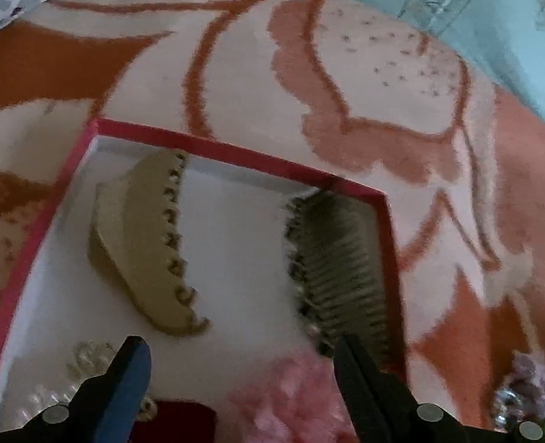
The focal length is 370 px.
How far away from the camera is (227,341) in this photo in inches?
8.02

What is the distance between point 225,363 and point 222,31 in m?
0.317

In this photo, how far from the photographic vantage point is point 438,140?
396 millimetres

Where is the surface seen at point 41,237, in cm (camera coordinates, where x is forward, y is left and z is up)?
(19.4, 13.9, -0.8)

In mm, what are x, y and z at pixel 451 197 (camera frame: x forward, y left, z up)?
(362, -190, 27)

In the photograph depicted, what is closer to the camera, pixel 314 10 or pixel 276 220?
pixel 276 220

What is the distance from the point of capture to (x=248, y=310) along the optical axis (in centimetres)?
21.8

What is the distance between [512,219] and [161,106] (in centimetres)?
41.2

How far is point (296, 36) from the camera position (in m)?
0.380

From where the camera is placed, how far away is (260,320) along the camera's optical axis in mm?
217

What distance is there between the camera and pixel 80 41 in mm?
299

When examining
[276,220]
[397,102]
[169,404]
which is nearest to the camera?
[169,404]

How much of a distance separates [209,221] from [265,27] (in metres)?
0.251

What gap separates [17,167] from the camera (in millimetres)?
221

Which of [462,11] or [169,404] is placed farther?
[462,11]

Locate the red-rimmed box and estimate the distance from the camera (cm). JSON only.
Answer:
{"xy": [23, 269], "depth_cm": 17.6}

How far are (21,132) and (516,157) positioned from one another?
58.8 cm

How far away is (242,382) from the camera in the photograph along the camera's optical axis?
0.193 m
